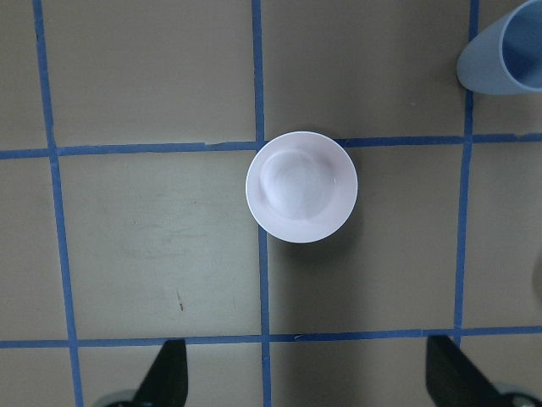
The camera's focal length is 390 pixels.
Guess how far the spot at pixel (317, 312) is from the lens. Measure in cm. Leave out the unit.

48.4

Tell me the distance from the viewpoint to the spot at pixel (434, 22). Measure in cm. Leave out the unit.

43.4

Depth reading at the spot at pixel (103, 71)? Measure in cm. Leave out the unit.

43.9

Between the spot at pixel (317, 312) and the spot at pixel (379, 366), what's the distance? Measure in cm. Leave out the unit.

10.9

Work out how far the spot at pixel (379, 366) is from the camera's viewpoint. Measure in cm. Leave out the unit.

49.6

